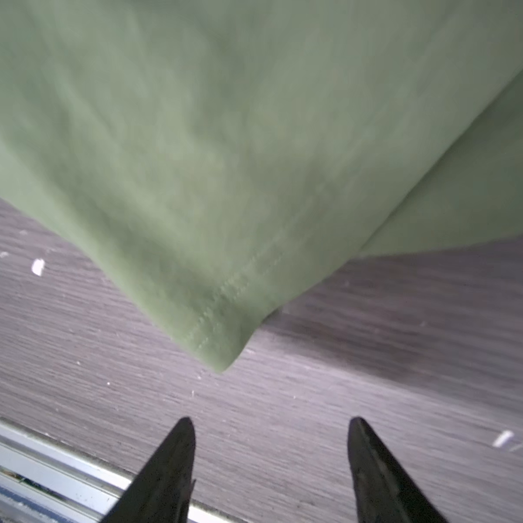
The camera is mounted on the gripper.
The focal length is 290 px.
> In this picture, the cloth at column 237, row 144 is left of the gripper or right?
left
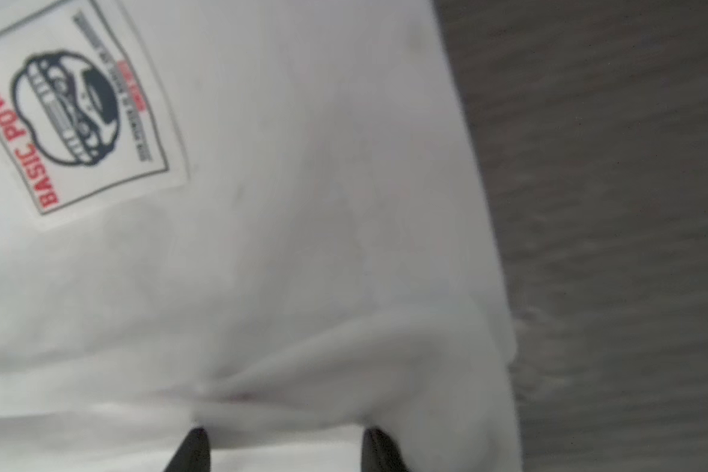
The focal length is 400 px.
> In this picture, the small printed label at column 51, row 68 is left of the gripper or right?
left
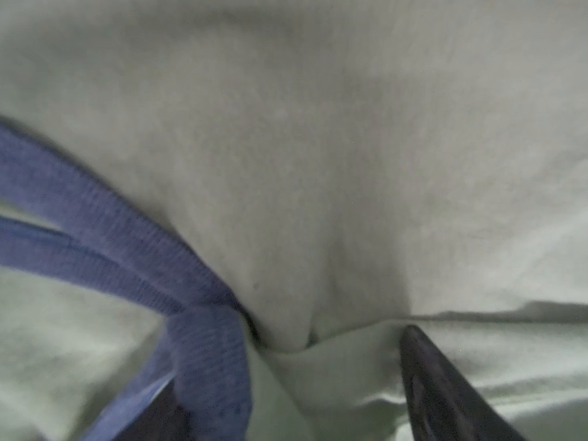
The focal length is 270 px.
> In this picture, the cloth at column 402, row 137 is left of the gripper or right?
right
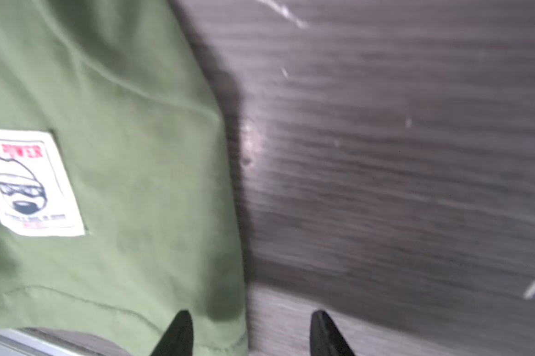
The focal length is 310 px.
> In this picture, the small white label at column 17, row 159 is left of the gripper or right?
left
